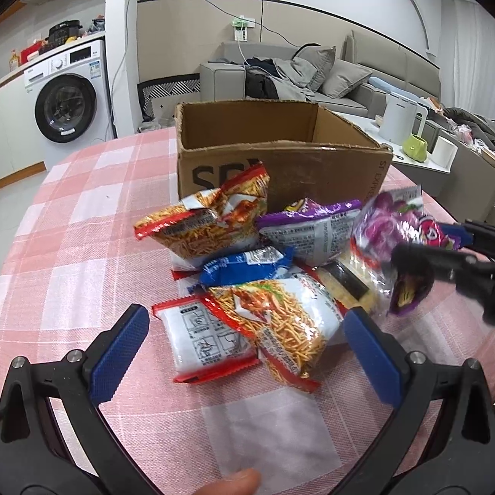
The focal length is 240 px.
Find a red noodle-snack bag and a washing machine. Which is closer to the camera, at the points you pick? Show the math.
Red noodle-snack bag: at (211, 224), depth ≈ 15.2 cm
Washing machine: at (78, 128), depth ≈ 120.2 cm
Compare the depths: 15.2 < 120.2
Answer: red noodle-snack bag
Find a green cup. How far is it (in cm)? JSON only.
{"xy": [414, 146], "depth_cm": 75.9}
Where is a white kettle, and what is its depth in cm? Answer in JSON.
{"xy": [401, 110], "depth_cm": 79.2}
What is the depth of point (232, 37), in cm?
155.8
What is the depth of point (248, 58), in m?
1.63
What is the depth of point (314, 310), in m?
0.14
